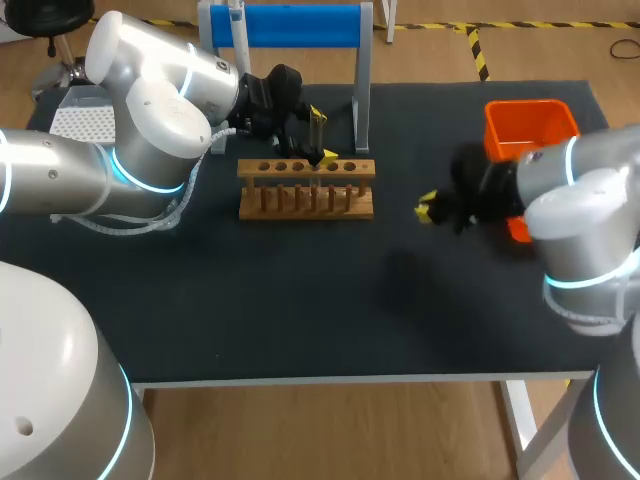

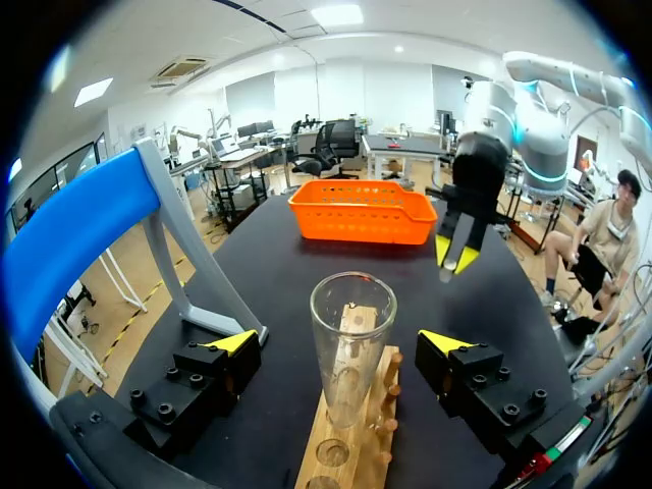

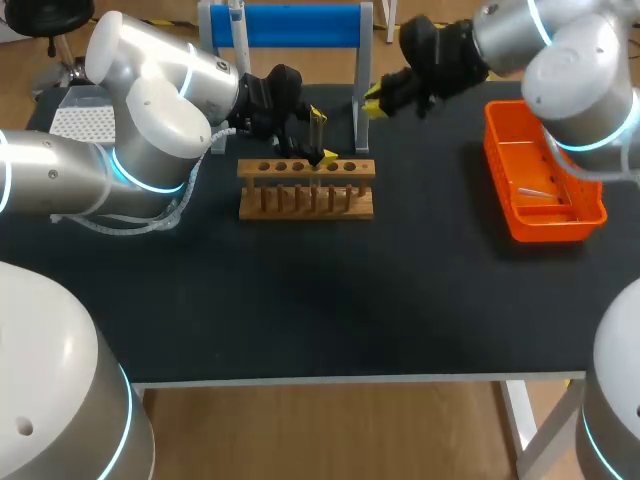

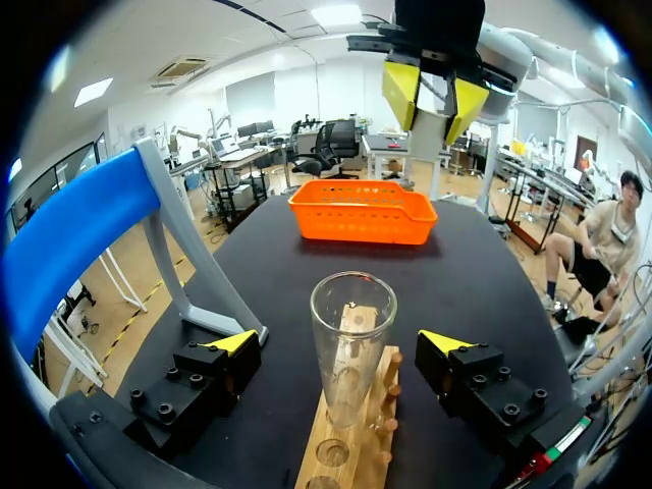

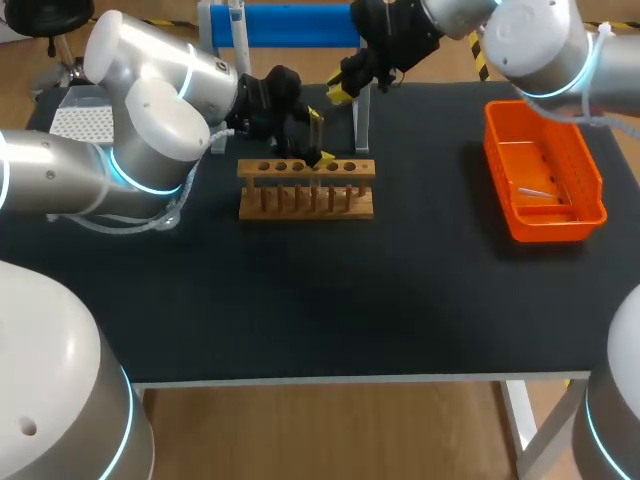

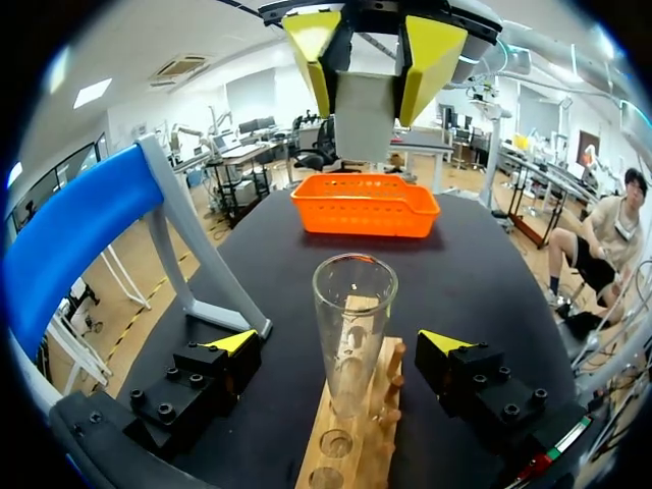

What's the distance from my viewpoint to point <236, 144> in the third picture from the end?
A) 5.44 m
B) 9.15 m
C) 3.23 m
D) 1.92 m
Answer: D
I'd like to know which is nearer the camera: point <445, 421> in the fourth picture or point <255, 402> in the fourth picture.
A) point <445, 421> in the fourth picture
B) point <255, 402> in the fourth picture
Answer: A
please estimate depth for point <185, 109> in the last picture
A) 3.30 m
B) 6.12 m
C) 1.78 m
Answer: A
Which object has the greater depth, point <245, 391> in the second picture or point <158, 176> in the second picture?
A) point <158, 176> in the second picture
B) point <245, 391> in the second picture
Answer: B
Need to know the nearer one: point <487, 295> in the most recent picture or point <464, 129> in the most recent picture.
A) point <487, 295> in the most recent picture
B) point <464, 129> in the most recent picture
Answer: A
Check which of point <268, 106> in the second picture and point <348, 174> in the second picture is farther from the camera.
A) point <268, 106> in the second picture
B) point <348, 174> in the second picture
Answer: A
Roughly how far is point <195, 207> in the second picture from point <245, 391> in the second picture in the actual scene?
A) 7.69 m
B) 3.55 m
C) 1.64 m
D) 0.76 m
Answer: B
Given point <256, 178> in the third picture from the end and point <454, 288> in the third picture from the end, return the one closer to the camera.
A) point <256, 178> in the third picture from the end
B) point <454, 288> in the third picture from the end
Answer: B
